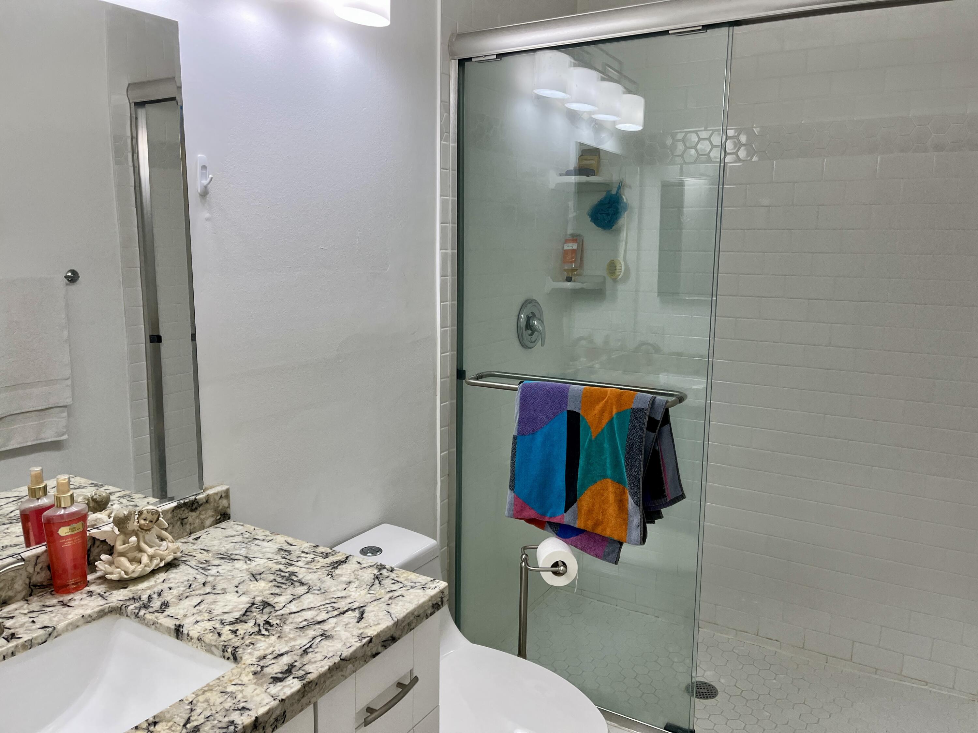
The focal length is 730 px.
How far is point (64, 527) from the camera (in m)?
1.213
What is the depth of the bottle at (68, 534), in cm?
123.3
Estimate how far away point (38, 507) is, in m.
1.253
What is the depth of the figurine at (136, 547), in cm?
131.1
